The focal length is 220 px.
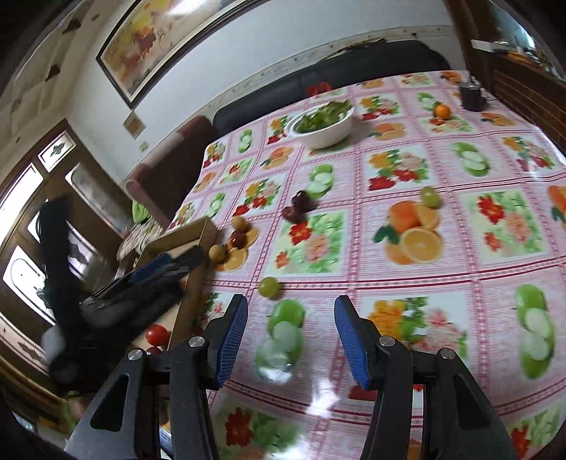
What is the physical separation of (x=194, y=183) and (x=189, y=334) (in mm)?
1479

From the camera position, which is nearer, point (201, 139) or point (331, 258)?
point (331, 258)

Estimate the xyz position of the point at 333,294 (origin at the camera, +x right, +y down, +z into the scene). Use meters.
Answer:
(0.044, 0.050, 0.208)

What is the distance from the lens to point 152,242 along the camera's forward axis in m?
0.418

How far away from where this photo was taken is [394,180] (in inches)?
10.38

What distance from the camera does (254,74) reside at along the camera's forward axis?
1362mm

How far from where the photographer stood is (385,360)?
0.218ft

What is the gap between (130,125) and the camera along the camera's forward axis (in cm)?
180.6

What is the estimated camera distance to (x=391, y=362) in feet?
0.206

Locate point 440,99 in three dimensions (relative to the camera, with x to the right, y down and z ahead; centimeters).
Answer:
(35.1, -33.5, 32.8)

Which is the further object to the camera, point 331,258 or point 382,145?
point 382,145

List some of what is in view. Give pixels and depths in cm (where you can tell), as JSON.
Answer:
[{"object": "green grape", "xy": [268, 287], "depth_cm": 23.3}, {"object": "small orange", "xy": [442, 110], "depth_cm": 28.1}, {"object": "dark cup", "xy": [472, 94]}, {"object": "tomato", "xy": [156, 334], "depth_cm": 23.8}]

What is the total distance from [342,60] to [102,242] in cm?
347.9

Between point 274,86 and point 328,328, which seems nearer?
point 328,328

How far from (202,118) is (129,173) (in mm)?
1766

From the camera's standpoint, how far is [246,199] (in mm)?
411

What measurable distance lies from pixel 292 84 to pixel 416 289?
156.0 cm

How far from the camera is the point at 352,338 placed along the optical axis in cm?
8.5
